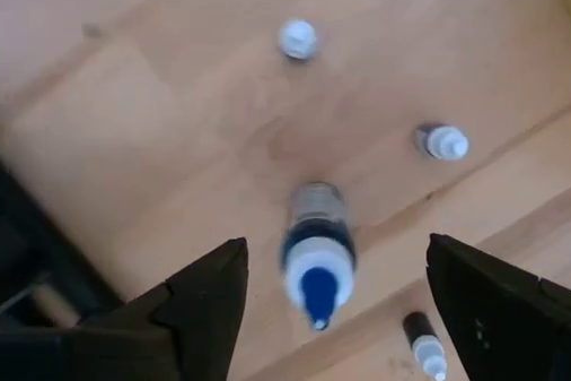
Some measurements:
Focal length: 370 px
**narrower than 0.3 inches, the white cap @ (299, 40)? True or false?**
false

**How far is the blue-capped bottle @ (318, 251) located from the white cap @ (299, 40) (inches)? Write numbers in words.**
four inches

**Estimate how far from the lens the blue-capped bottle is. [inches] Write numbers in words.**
six inches

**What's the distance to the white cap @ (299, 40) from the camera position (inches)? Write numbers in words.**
eight inches

